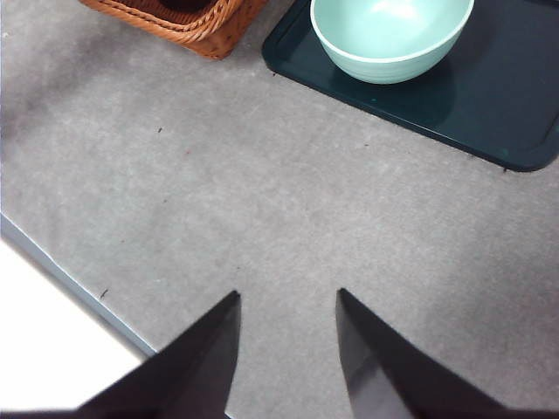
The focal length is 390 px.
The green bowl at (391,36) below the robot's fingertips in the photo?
no
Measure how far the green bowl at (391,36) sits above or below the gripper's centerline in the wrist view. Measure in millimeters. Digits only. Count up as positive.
88
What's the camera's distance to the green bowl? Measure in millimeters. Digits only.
353
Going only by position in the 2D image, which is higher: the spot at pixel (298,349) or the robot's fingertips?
the robot's fingertips
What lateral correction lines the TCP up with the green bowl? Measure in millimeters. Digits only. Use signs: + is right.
93
